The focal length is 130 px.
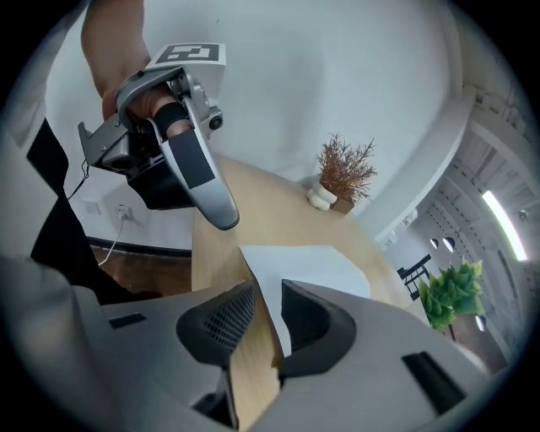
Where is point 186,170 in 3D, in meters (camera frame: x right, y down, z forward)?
(-0.054, -0.032, 0.074)

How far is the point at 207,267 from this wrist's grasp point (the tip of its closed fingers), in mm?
76

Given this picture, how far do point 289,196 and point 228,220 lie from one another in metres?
0.357

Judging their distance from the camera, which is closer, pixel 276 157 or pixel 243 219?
pixel 243 219

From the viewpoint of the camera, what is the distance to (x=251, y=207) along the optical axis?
27.6cm

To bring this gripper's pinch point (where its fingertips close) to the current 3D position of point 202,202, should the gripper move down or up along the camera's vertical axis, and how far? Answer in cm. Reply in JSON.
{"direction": "up", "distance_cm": 6.4}

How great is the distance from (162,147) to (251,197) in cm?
24.4

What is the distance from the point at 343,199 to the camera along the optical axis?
571 mm

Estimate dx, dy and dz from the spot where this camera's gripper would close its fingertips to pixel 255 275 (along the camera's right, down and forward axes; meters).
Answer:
(-0.009, 0.025, 0.059)

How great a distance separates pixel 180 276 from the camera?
0.696 m

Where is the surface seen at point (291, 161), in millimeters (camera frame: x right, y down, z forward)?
(105, -247, 523)

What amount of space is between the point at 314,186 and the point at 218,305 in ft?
1.616

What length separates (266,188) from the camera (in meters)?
0.381

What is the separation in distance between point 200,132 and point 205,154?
18 mm

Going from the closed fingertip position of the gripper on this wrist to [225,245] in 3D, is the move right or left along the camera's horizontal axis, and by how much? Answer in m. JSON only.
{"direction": "left", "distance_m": 0.054}

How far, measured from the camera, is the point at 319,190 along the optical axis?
1.449 feet

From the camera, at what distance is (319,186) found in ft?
1.457

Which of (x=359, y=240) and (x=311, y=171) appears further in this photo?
(x=311, y=171)

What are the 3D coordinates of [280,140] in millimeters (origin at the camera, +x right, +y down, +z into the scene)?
(50, -297, 440)

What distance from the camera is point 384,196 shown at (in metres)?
0.987

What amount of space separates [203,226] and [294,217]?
8.96 inches

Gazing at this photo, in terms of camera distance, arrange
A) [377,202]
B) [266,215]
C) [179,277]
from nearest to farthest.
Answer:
[266,215], [179,277], [377,202]

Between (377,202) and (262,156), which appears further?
(377,202)

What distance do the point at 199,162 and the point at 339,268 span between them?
0.321 metres

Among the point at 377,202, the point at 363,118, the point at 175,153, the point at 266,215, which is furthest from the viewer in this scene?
the point at 377,202

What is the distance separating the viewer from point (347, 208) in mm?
637

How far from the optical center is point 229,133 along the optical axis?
0.373 m
